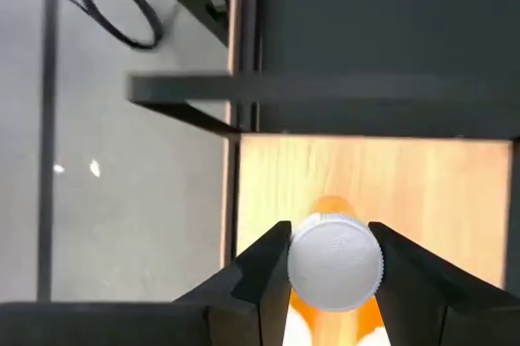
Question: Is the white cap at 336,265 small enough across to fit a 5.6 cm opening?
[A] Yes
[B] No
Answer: A

